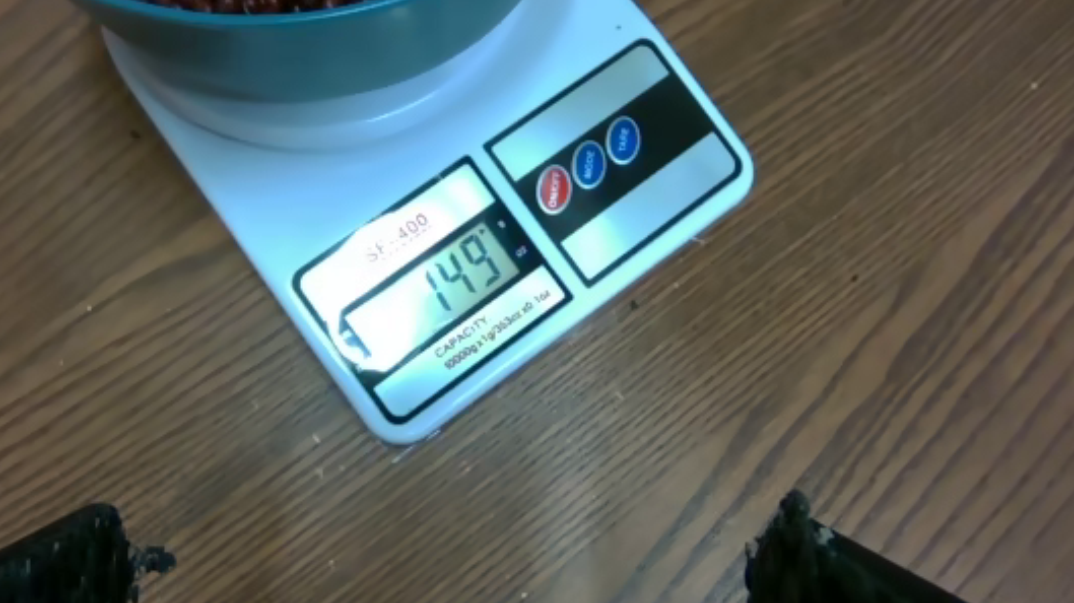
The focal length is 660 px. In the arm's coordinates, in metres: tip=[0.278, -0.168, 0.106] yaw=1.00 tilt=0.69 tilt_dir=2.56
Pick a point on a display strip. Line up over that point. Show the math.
Display strip: pixel (457, 275)
Where the gripper would land: (447, 504)
Offset right in the image: about 0.003 m
Offset up in the image: about 0.068 m
Image right, in the arm's axes = (cos(yaw), sin(yaw)) = (cos(1.00), sin(1.00)) = (0.540, 0.841)
Image up, in the arm's axes = (-sin(yaw), cos(yaw)) = (-0.841, 0.540)
Move = offset right * image right + offset up * image up = 0.003 * (0.540, 0.841) + 0.068 * (-0.841, 0.540) = (-0.056, 0.039) m
Goal = tip + move = (0.278, -0.168) + (-0.056, 0.039) = (0.222, -0.129) m
Distance to move = sqrt((-0.056)^2 + 0.039^2) = 0.068 m
Lined up already (within 0.02 m)? 0.068 >= 0.02, so no
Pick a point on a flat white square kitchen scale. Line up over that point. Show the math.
Flat white square kitchen scale: pixel (666, 167)
Where the gripper would land: (447, 504)
Offset right in the image: about 0.070 m
Offset up in the image: about 0.106 m
Image right, in the arm's axes = (cos(yaw), sin(yaw)) = (cos(1.00), sin(1.00)) = (0.540, 0.841)
Image up, in the arm's axes = (-sin(yaw), cos(yaw)) = (-0.841, 0.540)
Move = offset right * image right + offset up * image up = 0.070 * (0.540, 0.841) + 0.106 * (-0.841, 0.540) = (-0.051, 0.116) m
Goal = tip + move = (0.278, -0.168) + (-0.051, 0.116) = (0.227, -0.052) m
Distance to move = sqrt((-0.051)^2 + 0.116^2) = 0.127 m
Lined up already (within 0.02 m)? 0.127 >= 0.02, so no
